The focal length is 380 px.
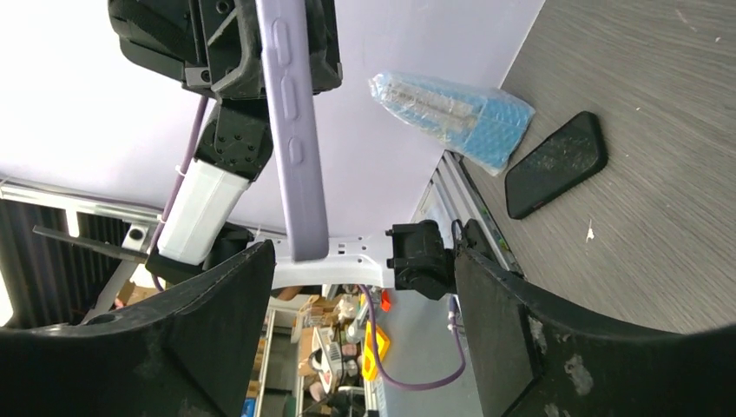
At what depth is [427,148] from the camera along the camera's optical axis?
76.8cm

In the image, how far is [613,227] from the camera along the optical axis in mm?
357

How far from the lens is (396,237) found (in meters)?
0.494

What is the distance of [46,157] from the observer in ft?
2.329

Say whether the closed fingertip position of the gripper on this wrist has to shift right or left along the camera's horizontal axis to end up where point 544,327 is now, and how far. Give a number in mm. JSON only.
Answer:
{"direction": "right", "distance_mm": 37}

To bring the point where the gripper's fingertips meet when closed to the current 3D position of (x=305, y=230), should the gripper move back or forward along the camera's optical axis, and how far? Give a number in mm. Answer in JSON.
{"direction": "back", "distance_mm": 39}

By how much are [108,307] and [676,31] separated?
4.720m

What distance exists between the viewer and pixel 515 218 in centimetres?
49.1

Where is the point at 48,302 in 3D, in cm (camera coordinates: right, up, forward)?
(-276.7, -79.8, 319.0)

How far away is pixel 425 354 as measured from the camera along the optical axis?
26.32 inches

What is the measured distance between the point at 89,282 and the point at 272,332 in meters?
1.897

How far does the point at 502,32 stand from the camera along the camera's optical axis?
643mm

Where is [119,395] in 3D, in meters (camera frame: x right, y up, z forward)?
(-0.041, -0.030, 0.061)

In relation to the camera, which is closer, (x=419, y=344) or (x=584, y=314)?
(x=584, y=314)

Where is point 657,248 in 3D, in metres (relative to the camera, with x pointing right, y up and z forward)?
(0.241, -0.033, 0.312)

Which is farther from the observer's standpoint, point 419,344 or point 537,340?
point 419,344

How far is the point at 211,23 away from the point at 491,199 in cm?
48.1

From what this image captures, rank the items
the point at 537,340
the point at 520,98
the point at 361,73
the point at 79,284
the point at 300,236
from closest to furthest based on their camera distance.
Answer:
the point at 537,340 < the point at 300,236 < the point at 520,98 < the point at 361,73 < the point at 79,284

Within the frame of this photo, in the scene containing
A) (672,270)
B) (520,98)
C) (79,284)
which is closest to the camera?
(672,270)

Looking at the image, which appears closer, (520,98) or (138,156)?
(520,98)

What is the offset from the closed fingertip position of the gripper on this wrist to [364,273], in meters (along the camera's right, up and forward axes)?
(-0.004, -0.064, 0.330)

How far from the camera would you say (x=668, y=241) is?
0.996 feet

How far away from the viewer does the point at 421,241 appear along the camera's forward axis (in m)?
0.485

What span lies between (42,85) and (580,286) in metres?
0.863

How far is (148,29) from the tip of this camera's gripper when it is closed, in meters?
0.217

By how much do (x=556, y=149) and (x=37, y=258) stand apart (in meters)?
3.818

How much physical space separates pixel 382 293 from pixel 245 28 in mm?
841
